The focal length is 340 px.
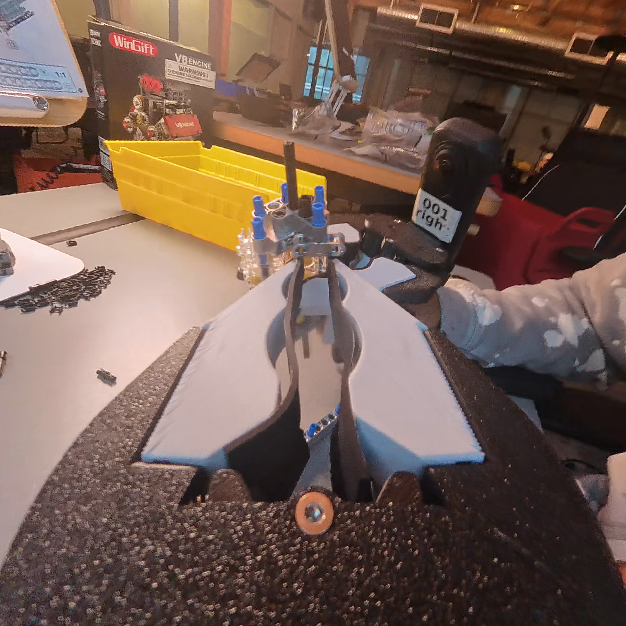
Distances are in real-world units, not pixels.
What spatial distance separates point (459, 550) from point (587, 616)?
0.052 ft

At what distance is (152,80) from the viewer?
0.57m

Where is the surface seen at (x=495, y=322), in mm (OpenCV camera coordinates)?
(178, 8, 322)

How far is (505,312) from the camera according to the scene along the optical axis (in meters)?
0.33

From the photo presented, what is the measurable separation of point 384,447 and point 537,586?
2.9cm

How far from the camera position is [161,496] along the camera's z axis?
2.35 inches

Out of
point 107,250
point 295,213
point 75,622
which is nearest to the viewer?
point 75,622

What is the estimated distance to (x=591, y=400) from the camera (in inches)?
16.50

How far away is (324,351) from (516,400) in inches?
8.01

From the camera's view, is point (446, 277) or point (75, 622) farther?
point (446, 277)

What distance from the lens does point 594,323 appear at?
0.33 meters

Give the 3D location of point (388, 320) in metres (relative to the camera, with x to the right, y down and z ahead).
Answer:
(0.022, 0.002, 0.099)

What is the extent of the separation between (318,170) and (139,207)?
0.36 m

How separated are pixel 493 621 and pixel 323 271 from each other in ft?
0.41

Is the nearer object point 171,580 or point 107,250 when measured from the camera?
point 171,580

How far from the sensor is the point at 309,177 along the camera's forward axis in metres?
0.60

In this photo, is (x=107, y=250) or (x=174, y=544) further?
(x=107, y=250)

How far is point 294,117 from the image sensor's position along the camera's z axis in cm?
76.8

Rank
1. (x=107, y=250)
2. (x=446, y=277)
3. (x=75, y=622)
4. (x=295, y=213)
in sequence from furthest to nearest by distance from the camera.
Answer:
(x=107, y=250)
(x=446, y=277)
(x=295, y=213)
(x=75, y=622)

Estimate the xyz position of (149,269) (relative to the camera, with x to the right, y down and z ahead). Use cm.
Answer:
(-19.8, -5.4, 41.5)

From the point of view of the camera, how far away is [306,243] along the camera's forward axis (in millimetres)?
143

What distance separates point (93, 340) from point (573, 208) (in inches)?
56.48

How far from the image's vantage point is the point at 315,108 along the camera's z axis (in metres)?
0.73
